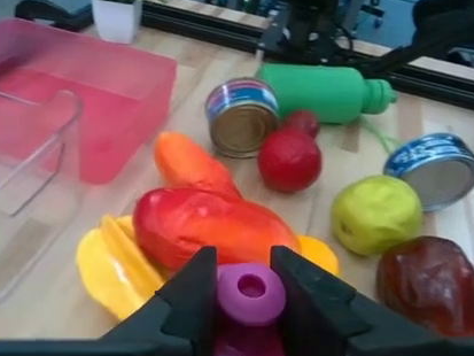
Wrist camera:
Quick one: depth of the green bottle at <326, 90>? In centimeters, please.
It's about 46.8 cm away.
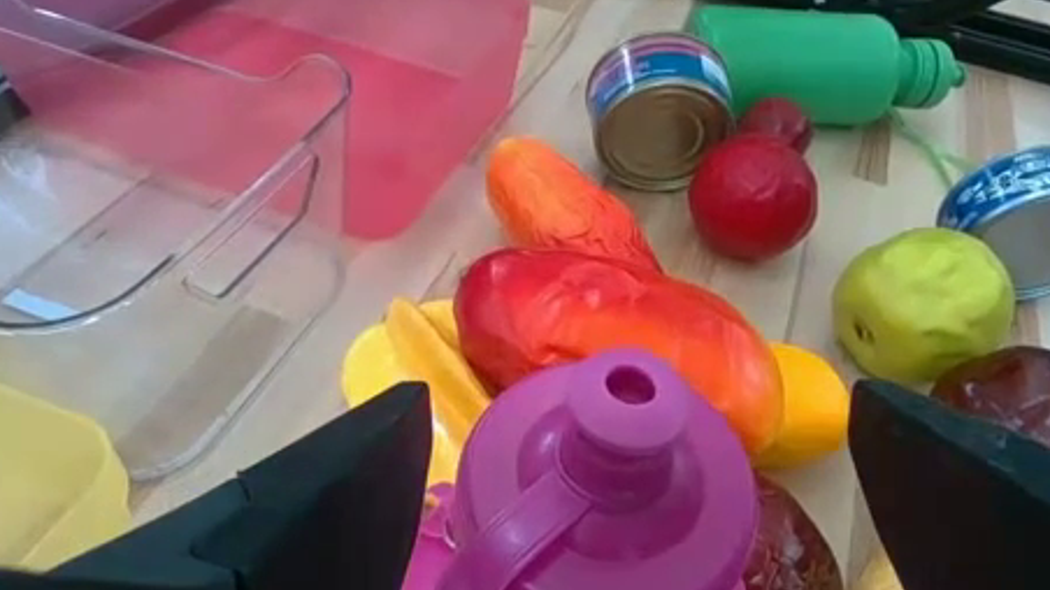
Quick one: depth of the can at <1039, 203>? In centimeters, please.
It's about 36.7 cm away.
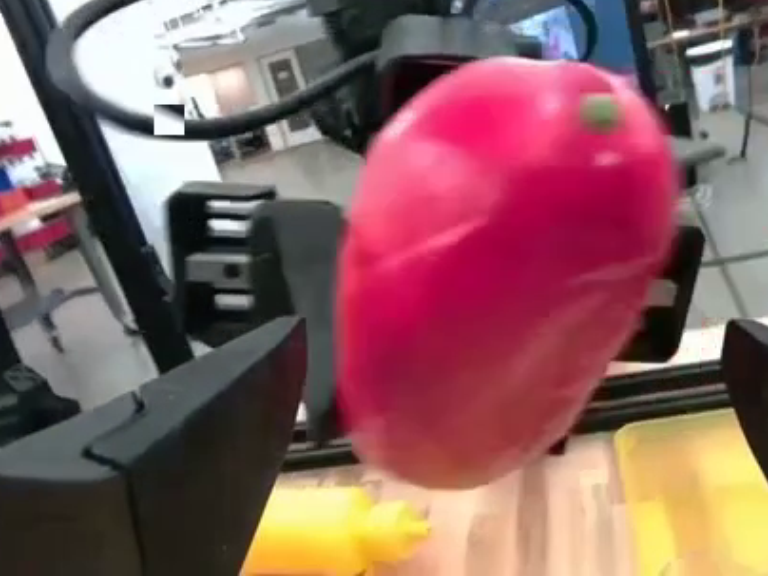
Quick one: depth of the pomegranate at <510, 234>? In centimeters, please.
It's about 9.1 cm away.
